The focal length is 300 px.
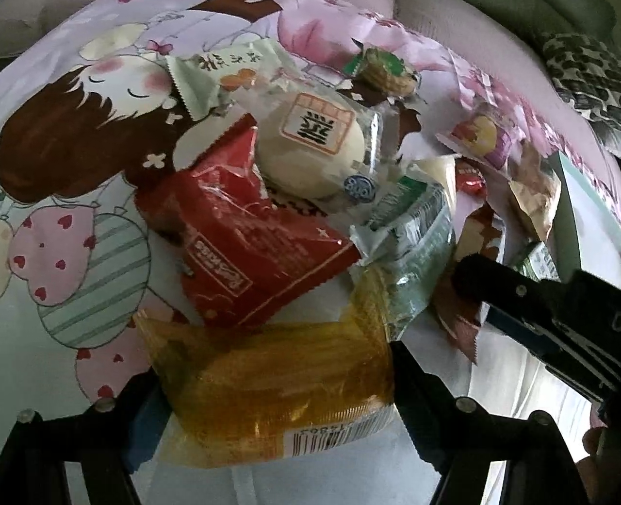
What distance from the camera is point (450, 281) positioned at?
134 mm

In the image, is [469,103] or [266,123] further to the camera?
[469,103]

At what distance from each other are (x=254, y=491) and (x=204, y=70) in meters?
0.25

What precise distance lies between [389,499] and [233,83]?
0.869 ft

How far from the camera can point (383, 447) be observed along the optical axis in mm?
127

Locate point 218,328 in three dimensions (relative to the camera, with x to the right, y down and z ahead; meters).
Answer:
(-0.035, 0.029, 0.107)

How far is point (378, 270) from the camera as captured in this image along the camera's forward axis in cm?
12.4

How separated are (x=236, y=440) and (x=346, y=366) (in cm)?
4.2

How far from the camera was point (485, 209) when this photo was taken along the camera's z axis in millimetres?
151

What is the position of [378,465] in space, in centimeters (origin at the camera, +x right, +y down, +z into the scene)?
(3.8, 10.9, 12.3)

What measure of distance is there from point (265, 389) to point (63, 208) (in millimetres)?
151

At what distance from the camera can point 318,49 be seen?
22.3 cm

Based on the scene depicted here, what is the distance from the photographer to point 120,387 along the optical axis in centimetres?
10.8

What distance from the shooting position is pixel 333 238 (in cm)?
11.3

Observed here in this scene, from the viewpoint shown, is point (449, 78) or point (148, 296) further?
point (449, 78)

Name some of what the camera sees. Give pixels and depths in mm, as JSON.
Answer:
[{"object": "yellow cake packet", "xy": [279, 389], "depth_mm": 82}]

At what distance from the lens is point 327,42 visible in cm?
23.0
